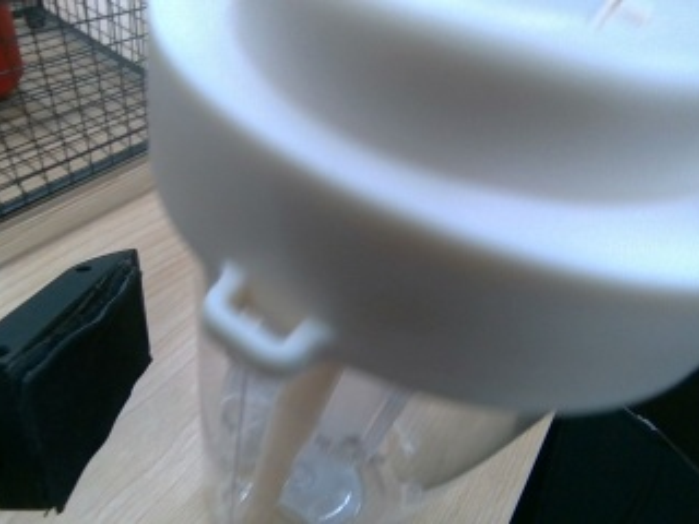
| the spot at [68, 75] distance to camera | 32.2 centimetres |
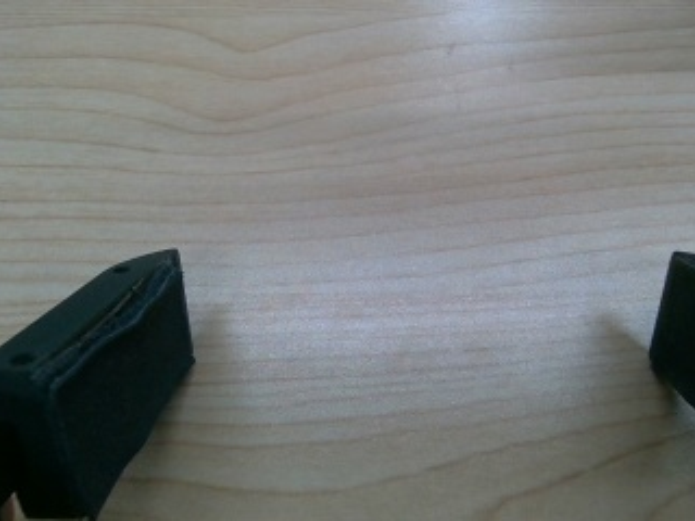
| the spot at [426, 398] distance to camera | 9.2 centimetres |
